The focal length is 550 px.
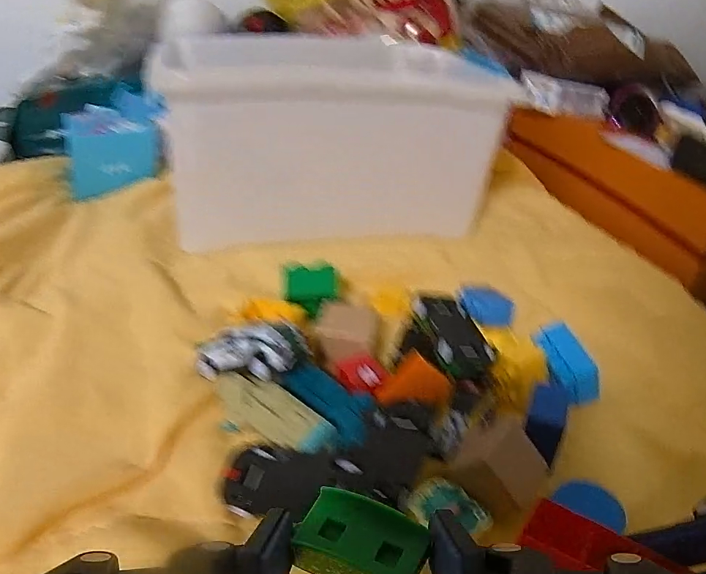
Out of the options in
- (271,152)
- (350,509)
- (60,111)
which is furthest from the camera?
(60,111)

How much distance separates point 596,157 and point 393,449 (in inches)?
17.14

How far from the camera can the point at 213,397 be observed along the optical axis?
24.8 centimetres

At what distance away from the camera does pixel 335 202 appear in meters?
0.395

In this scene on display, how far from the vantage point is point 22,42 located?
0.631 metres

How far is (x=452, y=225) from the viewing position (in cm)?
43.8

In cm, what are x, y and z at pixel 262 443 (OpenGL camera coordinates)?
(-4.0, -6.7, -22.8)

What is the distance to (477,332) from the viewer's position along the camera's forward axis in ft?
0.932

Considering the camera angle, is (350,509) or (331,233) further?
(331,233)

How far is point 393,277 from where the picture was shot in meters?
0.369

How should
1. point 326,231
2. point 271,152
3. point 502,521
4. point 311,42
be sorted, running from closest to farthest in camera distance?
point 502,521
point 271,152
point 326,231
point 311,42

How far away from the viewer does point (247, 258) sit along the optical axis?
377mm

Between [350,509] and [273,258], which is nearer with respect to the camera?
[350,509]

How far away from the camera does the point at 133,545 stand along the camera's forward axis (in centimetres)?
16.3

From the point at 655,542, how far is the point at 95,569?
17.7 centimetres

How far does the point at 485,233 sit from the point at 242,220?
205mm

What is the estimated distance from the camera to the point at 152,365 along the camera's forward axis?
0.264m

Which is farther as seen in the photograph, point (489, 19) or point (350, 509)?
point (489, 19)

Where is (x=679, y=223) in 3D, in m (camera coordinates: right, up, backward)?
(0.294, 0.071, -0.433)

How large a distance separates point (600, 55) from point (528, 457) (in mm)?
571

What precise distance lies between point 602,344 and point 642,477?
0.112m

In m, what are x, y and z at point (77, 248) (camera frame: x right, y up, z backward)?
(-0.203, 0.036, -0.370)

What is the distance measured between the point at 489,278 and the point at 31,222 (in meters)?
0.357
